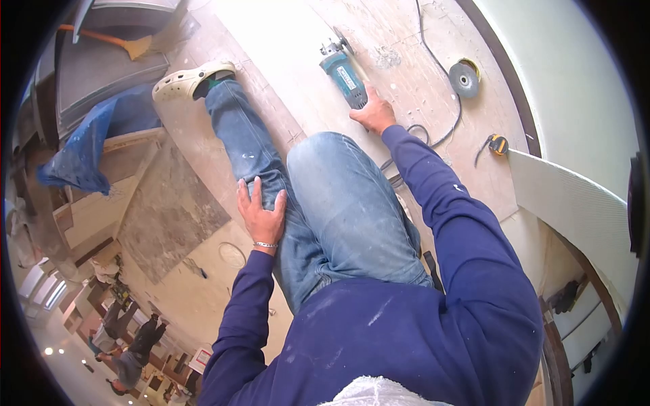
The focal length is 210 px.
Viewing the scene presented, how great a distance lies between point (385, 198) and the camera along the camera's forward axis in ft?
1.114

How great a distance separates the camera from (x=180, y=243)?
0.966 m

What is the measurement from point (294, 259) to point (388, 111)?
392mm

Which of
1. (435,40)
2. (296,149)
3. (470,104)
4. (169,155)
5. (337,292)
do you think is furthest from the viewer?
(169,155)

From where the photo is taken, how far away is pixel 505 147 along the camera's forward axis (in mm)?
448

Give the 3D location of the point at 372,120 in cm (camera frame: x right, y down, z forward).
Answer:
(10.2, -18.8, 43.2)

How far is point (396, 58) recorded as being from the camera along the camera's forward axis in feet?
1.460

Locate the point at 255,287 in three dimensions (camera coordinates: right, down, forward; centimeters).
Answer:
(-13.8, 16.1, 36.8)

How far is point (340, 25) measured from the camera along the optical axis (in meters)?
0.423

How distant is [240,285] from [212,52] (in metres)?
0.722

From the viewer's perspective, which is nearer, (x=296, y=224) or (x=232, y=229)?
(x=296, y=224)

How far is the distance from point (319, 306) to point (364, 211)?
158 mm

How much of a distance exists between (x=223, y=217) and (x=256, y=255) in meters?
0.485

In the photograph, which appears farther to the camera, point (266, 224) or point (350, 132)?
point (350, 132)

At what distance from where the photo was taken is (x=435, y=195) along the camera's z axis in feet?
1.081

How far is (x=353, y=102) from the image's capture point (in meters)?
0.459

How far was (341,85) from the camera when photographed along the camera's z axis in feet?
1.465

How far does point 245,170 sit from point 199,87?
0.315 metres

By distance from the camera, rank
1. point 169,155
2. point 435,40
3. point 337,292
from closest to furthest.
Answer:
point 337,292, point 435,40, point 169,155

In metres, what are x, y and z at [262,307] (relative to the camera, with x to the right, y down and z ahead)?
(-0.127, 0.204, 0.365)

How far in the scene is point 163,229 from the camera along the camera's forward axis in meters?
0.947

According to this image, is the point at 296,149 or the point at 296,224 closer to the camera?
the point at 296,149

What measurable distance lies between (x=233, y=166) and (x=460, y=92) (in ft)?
2.123
